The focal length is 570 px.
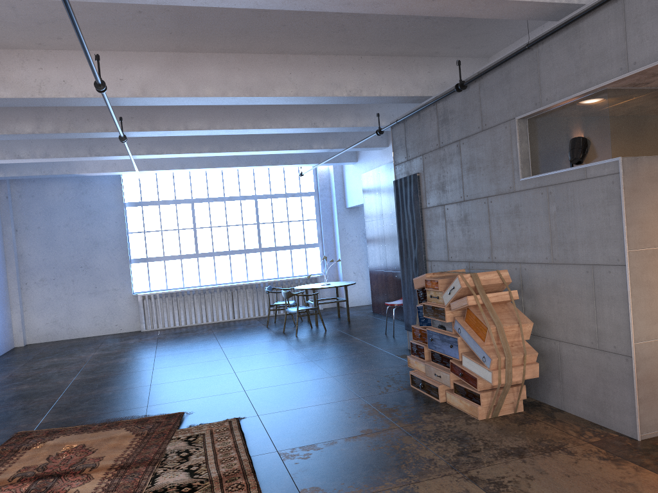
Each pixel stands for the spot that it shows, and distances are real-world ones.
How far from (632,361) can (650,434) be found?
60 centimetres

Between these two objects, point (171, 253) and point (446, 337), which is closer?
point (446, 337)

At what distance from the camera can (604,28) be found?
4.26 metres

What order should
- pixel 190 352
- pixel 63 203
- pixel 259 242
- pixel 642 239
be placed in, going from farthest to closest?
pixel 259 242 > pixel 63 203 > pixel 190 352 > pixel 642 239

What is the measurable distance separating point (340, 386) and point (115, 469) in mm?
2760

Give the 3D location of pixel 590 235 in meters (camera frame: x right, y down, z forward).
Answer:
(1.92, -0.19, 4.60)

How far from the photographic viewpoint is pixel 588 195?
458 cm

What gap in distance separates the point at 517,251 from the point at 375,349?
11.9 feet

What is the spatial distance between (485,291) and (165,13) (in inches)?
157

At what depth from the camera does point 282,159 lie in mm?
12604

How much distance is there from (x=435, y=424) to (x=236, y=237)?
9.86 meters

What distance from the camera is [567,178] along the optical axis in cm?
480

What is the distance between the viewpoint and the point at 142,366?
29.2 feet

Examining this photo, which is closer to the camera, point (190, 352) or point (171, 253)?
point (190, 352)

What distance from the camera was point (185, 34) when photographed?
5.92m

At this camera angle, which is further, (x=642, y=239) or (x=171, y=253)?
(x=171, y=253)

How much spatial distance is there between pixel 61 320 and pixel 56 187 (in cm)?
297

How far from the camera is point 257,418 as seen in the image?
18.6ft

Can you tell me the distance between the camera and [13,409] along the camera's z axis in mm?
6877

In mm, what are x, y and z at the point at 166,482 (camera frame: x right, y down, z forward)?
(-1383, 1655, 4210)

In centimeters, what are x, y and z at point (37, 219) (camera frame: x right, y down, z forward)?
(-697, -88, 1257)

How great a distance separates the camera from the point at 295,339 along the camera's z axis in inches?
399

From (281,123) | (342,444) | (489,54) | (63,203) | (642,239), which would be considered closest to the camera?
(642,239)
